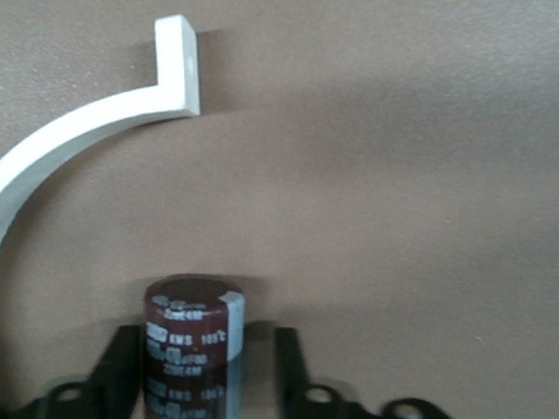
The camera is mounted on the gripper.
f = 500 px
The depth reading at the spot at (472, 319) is 6.6 inches.
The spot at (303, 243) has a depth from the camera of 6.3 inches.
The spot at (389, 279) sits 6.5 inches from the camera.
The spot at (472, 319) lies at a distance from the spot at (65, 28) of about 6.3 inches.
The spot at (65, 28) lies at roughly 5.7 inches from the camera.
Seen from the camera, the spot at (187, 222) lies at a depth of 6.2 inches.
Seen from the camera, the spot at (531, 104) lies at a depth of 6.1 inches.
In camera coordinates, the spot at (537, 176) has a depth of 6.3 inches.
